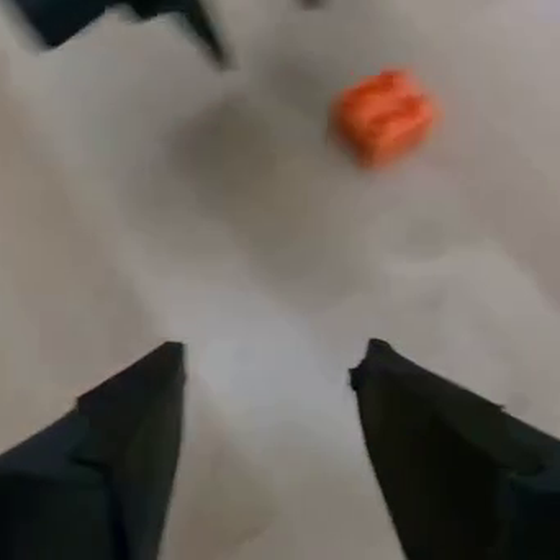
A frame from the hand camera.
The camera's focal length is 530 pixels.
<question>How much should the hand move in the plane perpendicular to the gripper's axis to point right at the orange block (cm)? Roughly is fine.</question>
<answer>Adjust 6 cm to the right and 4 cm up.</answer>
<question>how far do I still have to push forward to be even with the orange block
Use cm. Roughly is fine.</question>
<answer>Approximately 14 cm.</answer>
